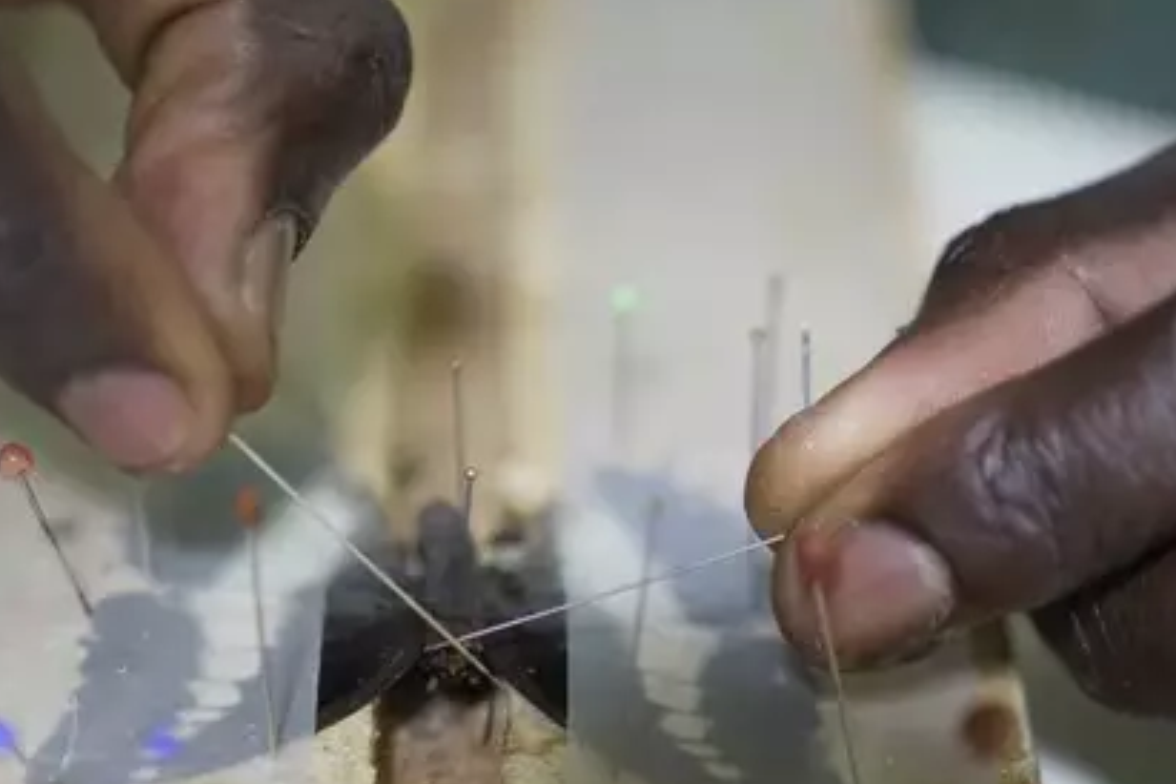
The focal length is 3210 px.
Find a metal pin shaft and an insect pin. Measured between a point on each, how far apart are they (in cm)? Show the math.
Metal pin shaft: at (616, 590), depth: about 22.4 cm
Insect pin: at (256, 562), depth: about 22.4 cm
Offset across the image: about 2.5 cm
Depth offset = 22.4 - 22.4 = 0.0 cm
Distance = sqrt(offset across the image^2 + depth offset^2) = sqrt(2.5^2 + 0.0^2) = 2.5 cm
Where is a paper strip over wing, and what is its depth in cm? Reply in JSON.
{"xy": [98, 739], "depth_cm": 21.4}
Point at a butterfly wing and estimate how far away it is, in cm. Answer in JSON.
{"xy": [719, 702], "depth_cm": 21.8}
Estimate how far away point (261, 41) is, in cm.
22.3
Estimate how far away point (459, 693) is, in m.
0.22
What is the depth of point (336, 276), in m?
0.24
